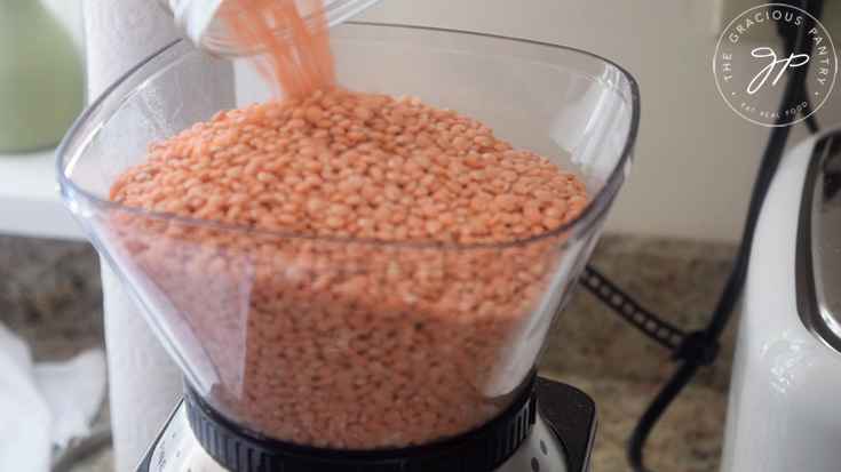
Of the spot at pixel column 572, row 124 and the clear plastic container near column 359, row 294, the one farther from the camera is the spot at pixel column 572, row 124.
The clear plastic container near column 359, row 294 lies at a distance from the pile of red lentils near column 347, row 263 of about 10 mm.
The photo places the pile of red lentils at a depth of 360 mm.
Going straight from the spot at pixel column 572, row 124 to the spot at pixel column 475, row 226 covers 85 mm.
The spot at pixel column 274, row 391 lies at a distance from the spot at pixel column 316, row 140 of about 73 mm.
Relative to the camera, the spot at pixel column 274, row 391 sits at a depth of 396 mm.
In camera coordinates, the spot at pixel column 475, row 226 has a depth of 383 mm.
